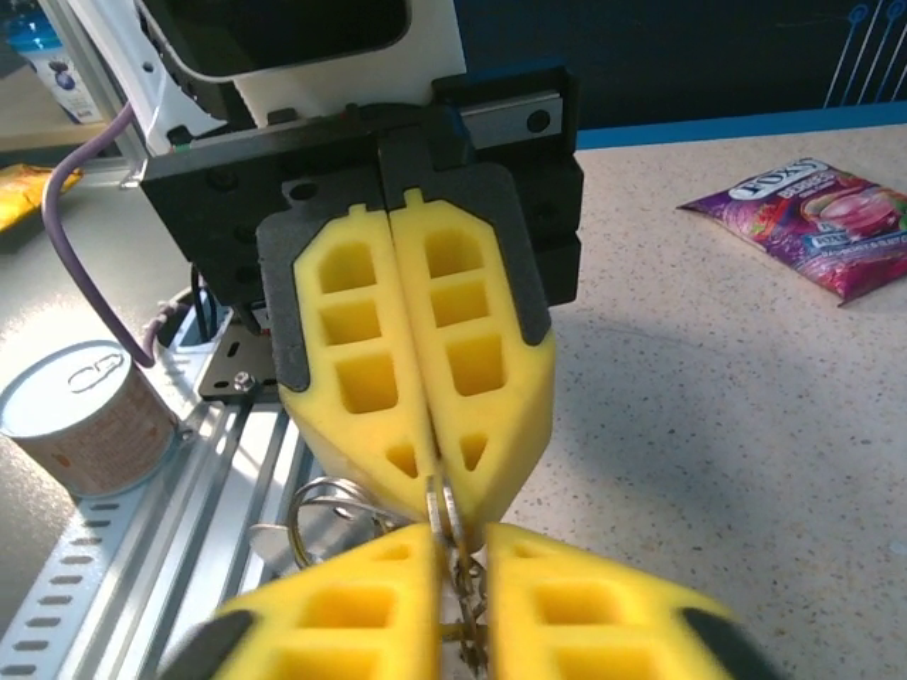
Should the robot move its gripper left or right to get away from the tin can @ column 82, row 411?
right
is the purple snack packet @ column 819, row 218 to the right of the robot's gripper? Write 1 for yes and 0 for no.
1
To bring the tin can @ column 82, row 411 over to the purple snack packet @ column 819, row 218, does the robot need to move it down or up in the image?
up
